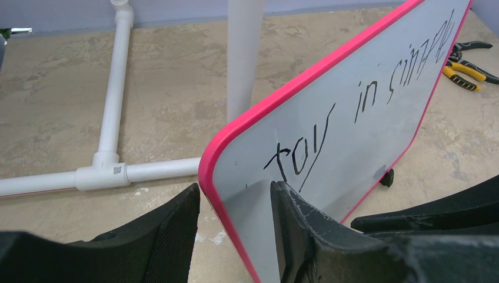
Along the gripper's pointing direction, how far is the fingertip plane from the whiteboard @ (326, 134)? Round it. 5 cm
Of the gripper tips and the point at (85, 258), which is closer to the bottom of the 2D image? the point at (85, 258)
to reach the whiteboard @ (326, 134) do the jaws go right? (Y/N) Y
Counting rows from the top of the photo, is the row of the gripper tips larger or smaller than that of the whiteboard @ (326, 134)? larger
